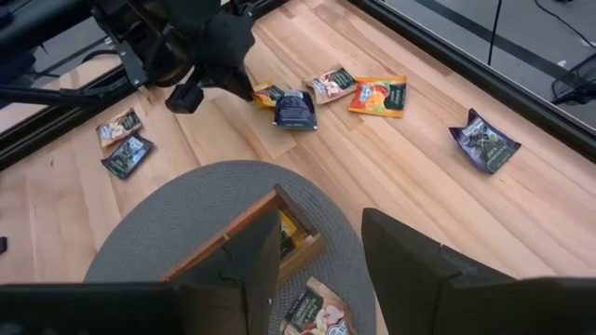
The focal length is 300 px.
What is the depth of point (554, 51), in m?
1.42
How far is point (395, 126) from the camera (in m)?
0.42
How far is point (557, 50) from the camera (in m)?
1.42
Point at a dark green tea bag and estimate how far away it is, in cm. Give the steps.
Pixel: (489, 148)
Edge pixels: (467, 125), (505, 162)
Apparent span = √((505 − 467)² + (162 − 125)²) = 53 px
Real span ≈ 6.3 cm
Distance = focal length × real span ÷ apparent span = 300 × 6.3 ÷ 53 = 35.7 cm
